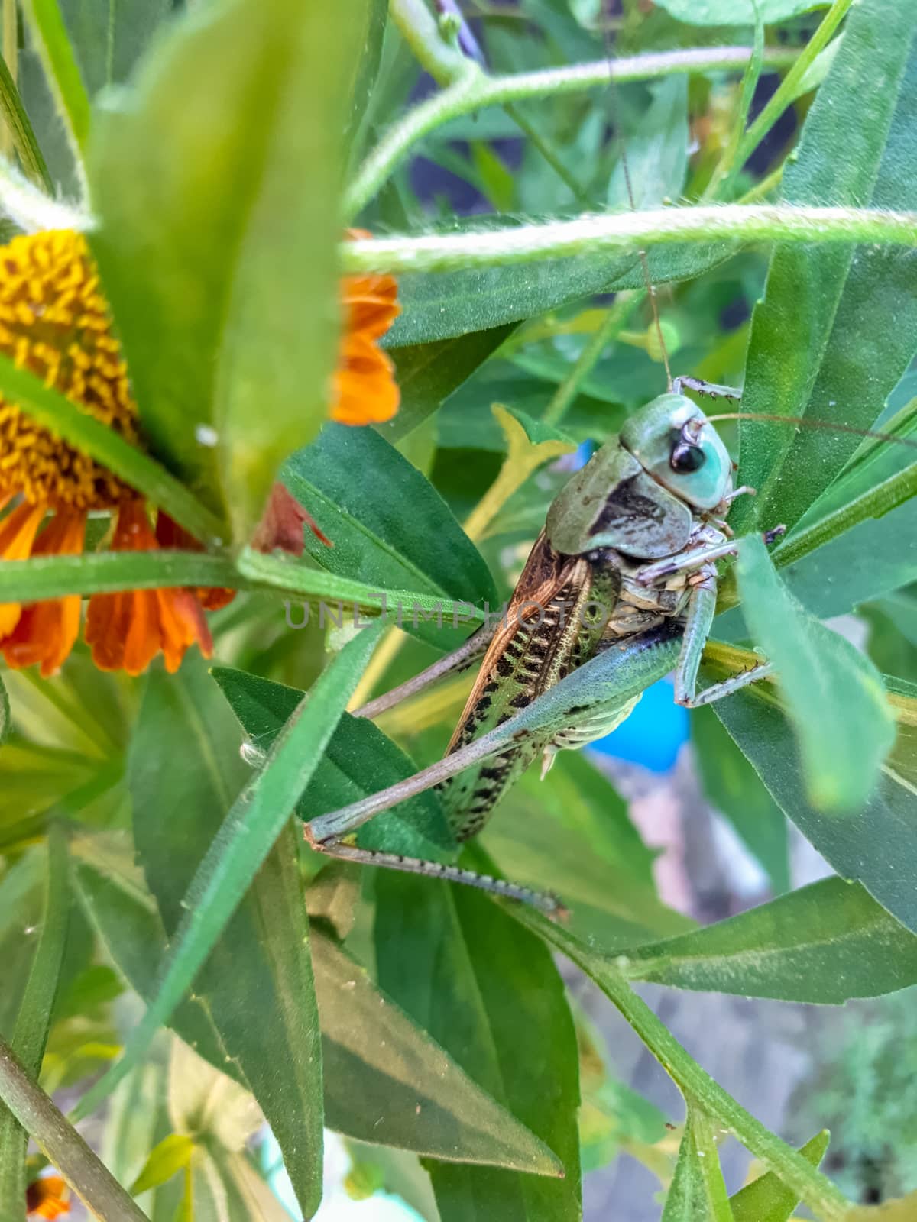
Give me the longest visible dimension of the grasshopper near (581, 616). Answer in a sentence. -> My estimate is 4.1 cm.
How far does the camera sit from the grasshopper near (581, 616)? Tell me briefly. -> Approximately 7.1 cm.
